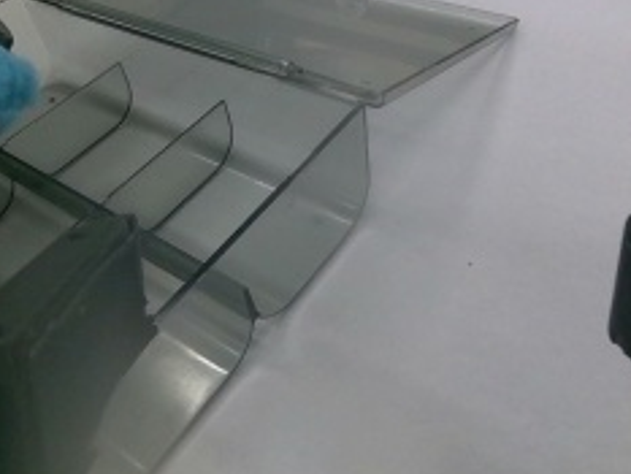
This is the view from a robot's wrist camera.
Determine whether the spot at pixel x=564, y=437 is located at a distance greater than 10 centimeters from the camera. Answer in JSON.
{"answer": true}
which one closer to camera, the spot at pixel x=106, y=337 or the spot at pixel x=98, y=17? Answer in JSON.
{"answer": "spot at pixel x=106, y=337"}
How far does the camera sit from the spot at pixel x=158, y=453, in centimetres? Round it. Answer in JSON.
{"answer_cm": 16}
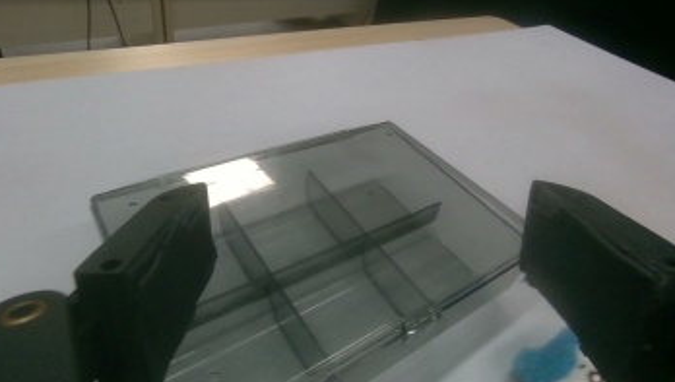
Determine whether the spot at pixel x=625, y=121 is located at a distance greater than 30 centimeters from the camera. Answer in JSON.
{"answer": true}
which one closer to camera, the spot at pixel x=47, y=146 or the spot at pixel x=555, y=18? Answer in JSON.
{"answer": "spot at pixel x=47, y=146"}
How far does the camera sit from the spot at pixel x=396, y=377, in centimetres? Round it. Answer in JSON.
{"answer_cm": 20}
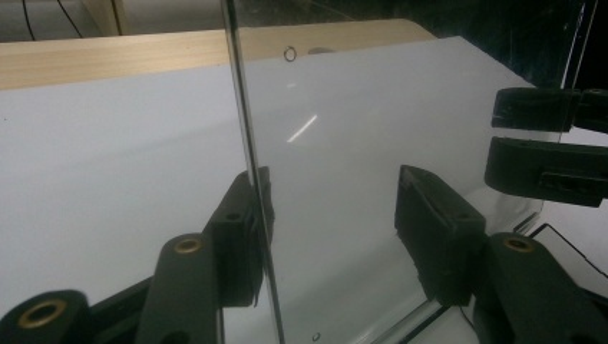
Determine whether the spot at pixel x=175, y=95 is located at a distance greater than 50 centimeters from the camera. Answer in JSON.
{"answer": false}
which one closer to camera, the spot at pixel x=32, y=267 or the spot at pixel x=149, y=159? Answer in JSON.
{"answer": "spot at pixel x=32, y=267"}
How far does the camera sit from the spot at pixel x=234, y=300, in centimetres? Round it. Answer in JSON.
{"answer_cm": 7}
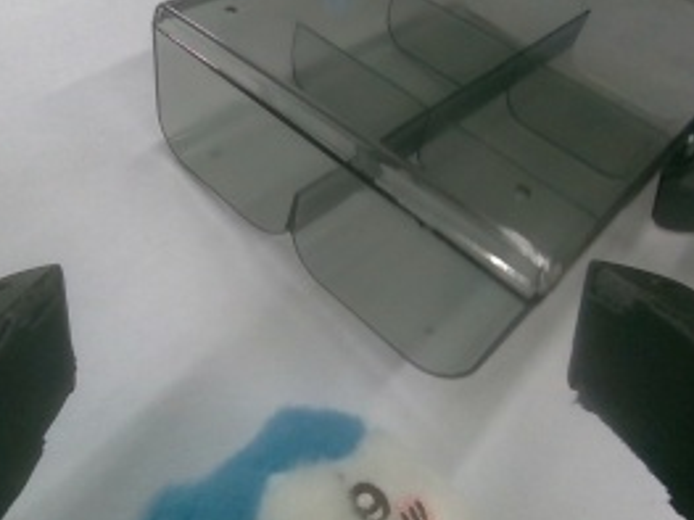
Determine whether the spot at pixel x=281, y=180 is located at a distance greater than 30 centimeters from the camera. Answer in JSON.
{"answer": false}
which one closer to camera, the spot at pixel x=265, y=505 or the spot at pixel x=212, y=299? Answer in JSON.
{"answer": "spot at pixel x=265, y=505"}
How far does the camera sit from the spot at pixel x=11, y=244, in centimetres? Round it. Answer in JSON.
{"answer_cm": 15}
